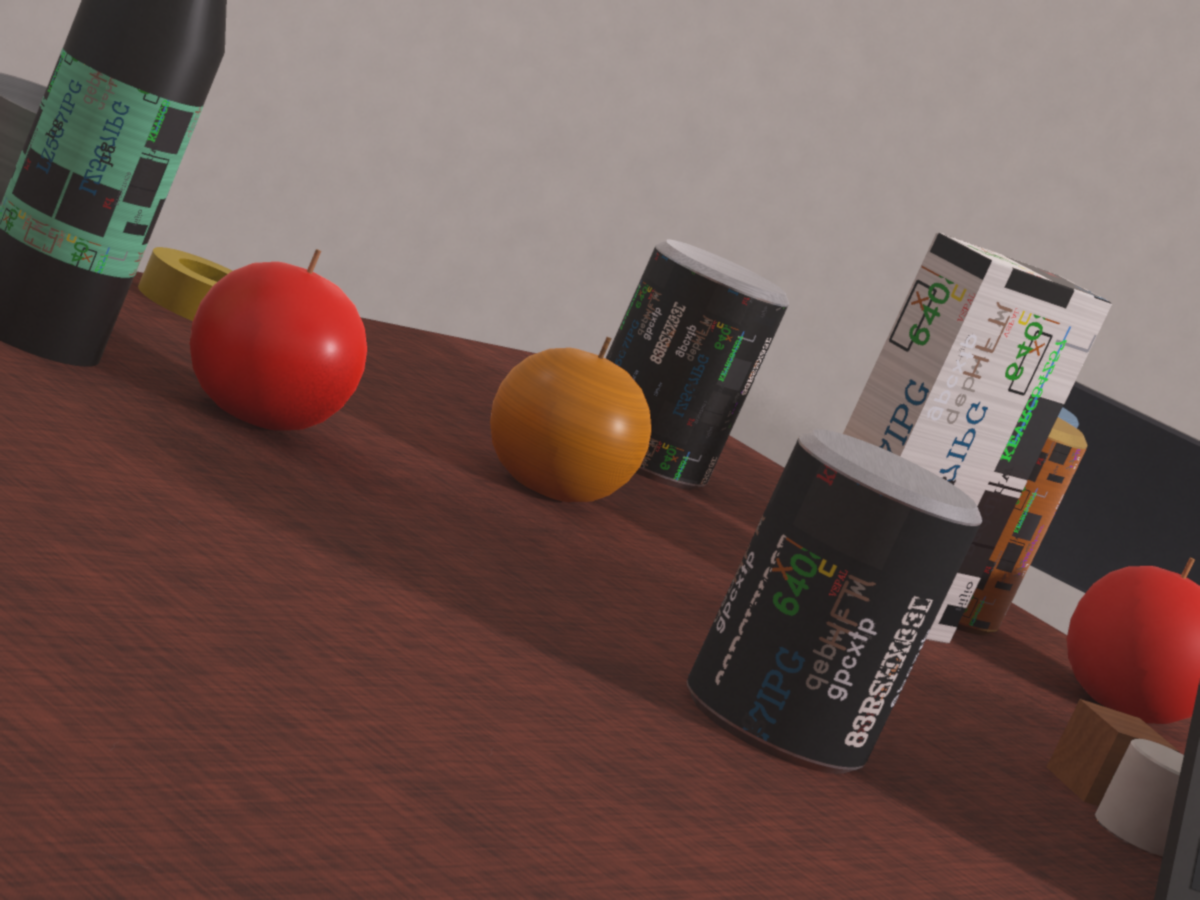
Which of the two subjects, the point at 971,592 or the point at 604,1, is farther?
the point at 604,1

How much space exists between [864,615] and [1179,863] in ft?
0.48

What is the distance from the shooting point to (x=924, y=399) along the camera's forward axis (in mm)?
1218

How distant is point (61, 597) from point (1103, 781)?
483 millimetres

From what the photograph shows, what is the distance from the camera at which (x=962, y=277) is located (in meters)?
1.21

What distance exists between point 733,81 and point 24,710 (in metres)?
3.40

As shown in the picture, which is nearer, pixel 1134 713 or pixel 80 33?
pixel 80 33

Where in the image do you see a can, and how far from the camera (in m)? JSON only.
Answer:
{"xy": [694, 354], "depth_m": 1.358}

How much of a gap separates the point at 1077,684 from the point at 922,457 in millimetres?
181

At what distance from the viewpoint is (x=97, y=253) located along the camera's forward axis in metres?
1.09

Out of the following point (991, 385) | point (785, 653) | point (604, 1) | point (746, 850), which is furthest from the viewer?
point (604, 1)

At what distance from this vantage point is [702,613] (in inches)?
45.52

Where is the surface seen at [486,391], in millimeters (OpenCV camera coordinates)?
(-59, -30, 1411)

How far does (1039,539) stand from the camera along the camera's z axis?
4.425 feet

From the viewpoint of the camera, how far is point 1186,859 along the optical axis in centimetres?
98.7

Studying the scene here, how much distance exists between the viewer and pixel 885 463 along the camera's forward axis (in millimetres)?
1010

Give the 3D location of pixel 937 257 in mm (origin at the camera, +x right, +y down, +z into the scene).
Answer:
(151, -86, 1225)

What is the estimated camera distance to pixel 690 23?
13.133ft
